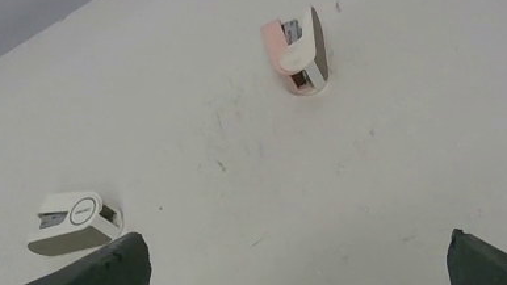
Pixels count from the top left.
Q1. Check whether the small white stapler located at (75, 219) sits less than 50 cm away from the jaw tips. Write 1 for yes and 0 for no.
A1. 1

